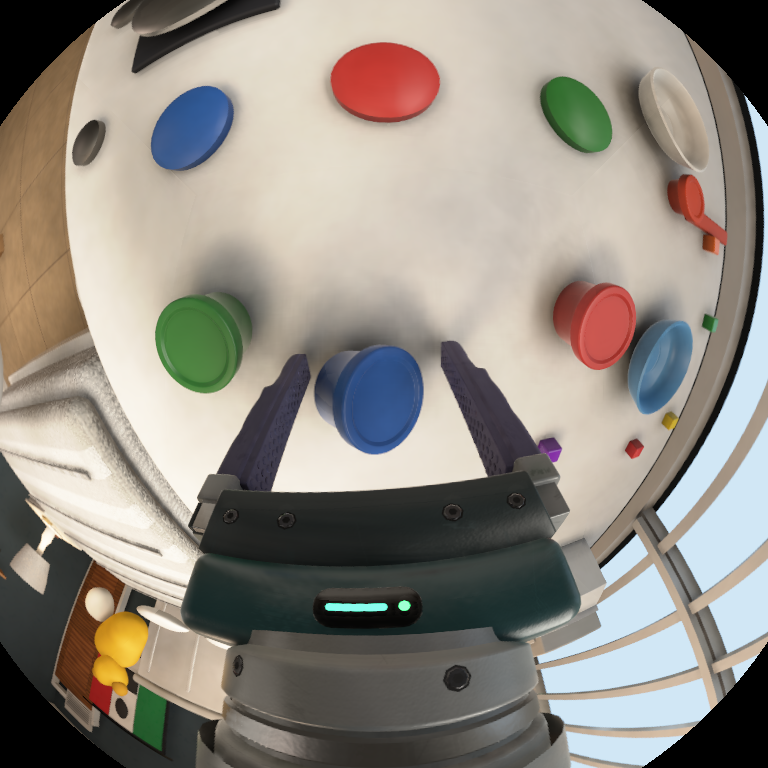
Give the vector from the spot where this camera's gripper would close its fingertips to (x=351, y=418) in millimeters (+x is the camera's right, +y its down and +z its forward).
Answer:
(-9, 31, -38)

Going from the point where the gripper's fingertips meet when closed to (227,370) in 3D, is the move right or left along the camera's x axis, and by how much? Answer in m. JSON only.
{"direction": "left", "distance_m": 0.080}

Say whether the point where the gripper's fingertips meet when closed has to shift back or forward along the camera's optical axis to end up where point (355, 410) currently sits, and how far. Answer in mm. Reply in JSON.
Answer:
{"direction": "back", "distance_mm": 35}

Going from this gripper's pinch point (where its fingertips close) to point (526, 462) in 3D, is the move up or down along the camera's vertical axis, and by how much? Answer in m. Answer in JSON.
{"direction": "down", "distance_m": 0.039}

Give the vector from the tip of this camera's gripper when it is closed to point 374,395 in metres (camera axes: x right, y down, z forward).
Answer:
(0.001, 0.021, -0.028)

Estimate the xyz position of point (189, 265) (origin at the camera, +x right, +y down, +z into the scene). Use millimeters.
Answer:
(-125, -76, 138)

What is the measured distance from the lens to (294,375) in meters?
0.14

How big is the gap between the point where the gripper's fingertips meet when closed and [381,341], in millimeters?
14

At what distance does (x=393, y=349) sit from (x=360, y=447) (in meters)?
0.05

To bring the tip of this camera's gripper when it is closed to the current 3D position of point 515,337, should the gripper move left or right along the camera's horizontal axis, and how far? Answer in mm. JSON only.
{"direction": "right", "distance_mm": 97}

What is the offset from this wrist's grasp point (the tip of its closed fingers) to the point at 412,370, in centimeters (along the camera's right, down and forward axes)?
(2.2, 0.7, -1.3)

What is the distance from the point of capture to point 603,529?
0.39m

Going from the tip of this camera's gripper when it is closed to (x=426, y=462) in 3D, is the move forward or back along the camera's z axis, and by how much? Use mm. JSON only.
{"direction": "forward", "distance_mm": 62}

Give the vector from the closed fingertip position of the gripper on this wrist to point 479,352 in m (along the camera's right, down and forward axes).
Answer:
(0.071, -0.006, 0.013)

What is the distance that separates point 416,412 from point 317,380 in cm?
6.0

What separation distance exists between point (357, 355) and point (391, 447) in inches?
2.16

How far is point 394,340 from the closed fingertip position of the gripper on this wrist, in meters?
0.02

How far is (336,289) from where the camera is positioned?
6.12 inches

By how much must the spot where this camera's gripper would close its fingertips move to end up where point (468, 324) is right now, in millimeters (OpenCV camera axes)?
(60, -23, 3)

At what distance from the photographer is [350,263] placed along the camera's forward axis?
5.84 inches
